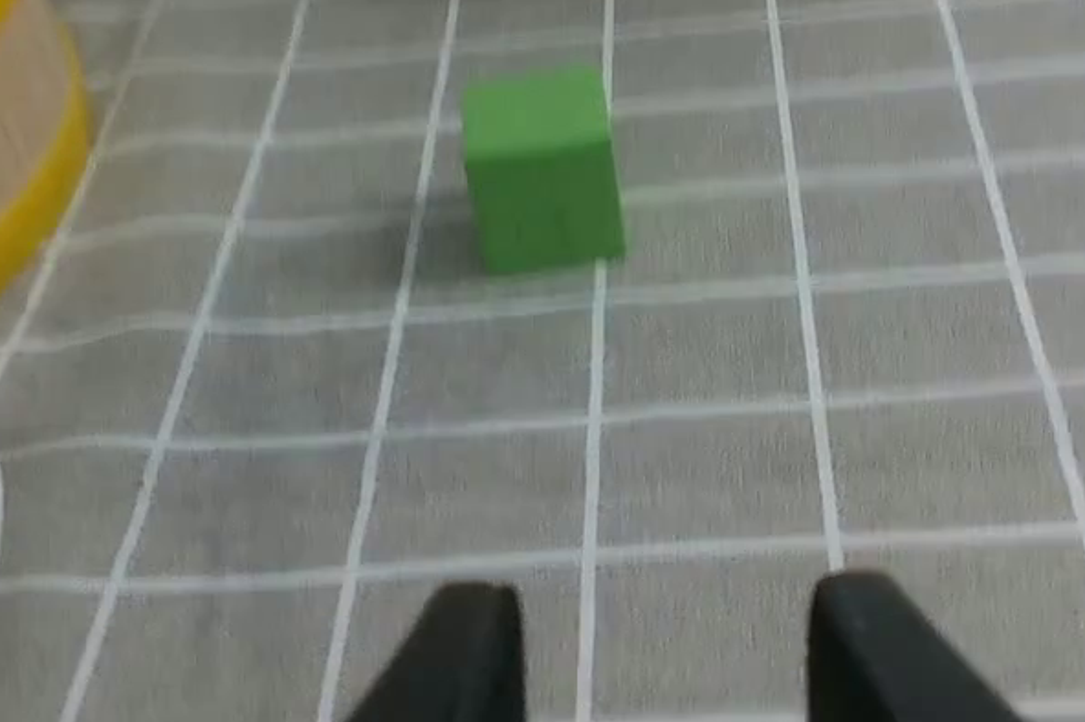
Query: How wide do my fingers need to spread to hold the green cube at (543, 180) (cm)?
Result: 3.4 cm
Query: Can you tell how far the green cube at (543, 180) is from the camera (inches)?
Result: 15.0 in
